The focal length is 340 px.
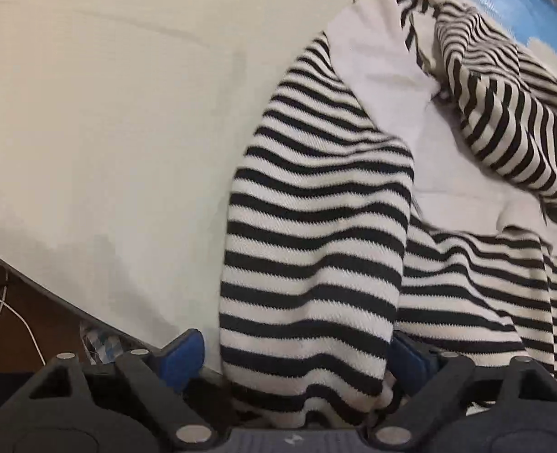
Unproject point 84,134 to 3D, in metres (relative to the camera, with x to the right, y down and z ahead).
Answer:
(-0.128, -0.063, 0.191)

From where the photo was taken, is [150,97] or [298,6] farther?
[298,6]

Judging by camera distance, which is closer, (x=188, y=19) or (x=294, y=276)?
(x=294, y=276)

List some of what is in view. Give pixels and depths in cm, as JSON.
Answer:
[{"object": "black-and-white striped garment", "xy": [318, 240], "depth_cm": 17.5}, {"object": "cream bedsheet", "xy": [100, 108], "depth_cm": 19.9}]

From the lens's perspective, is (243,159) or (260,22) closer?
(243,159)

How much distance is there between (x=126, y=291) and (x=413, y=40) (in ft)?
1.081

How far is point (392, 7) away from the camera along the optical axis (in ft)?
0.941

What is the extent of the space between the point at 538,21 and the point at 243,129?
0.810 m

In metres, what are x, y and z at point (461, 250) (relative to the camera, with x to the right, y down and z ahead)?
(0.125, 0.015, 0.207)

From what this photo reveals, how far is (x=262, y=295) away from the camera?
0.542 feet

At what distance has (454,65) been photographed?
0.240 m

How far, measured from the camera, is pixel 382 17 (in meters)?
0.290

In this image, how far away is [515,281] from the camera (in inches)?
8.48

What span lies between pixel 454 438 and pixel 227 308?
129 mm

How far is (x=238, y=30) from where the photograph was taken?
24.8cm

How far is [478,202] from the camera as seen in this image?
0.748 ft

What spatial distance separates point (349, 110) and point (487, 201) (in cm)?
13.0

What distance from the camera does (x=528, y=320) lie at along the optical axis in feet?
0.680
